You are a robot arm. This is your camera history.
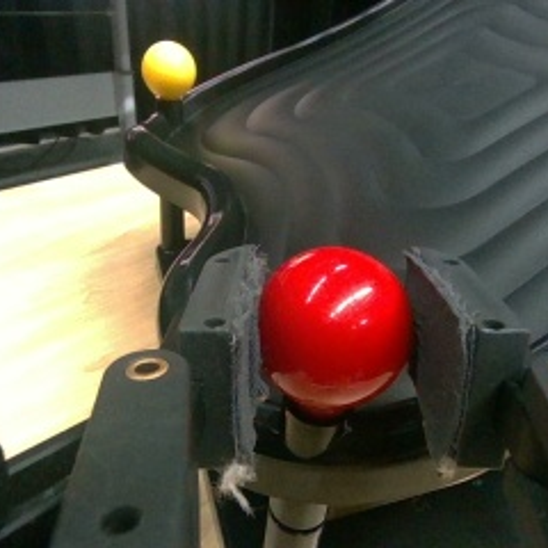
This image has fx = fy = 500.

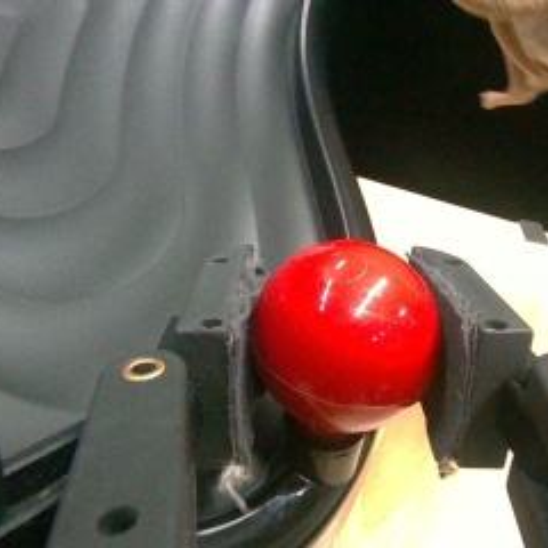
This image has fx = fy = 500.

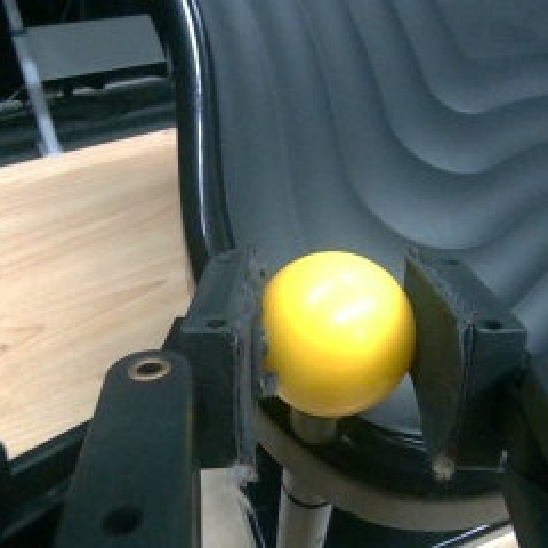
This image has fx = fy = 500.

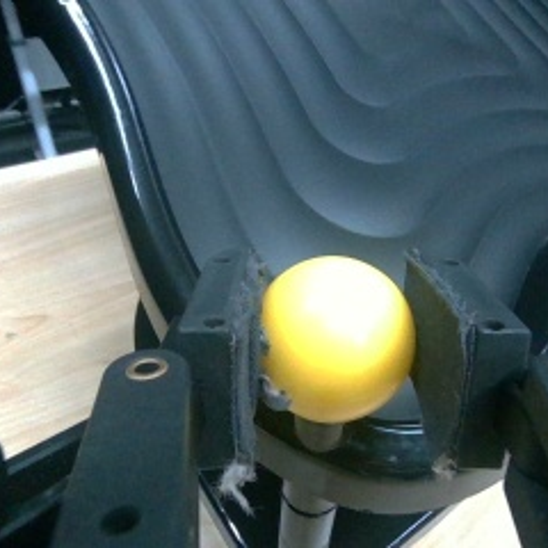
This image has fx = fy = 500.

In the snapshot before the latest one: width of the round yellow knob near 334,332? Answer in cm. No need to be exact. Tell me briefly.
The breadth of the round yellow knob near 334,332 is about 3 cm.
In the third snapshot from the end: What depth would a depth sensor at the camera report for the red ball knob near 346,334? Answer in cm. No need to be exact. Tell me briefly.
The red ball knob near 346,334 appears at a camera distance of 8 cm.
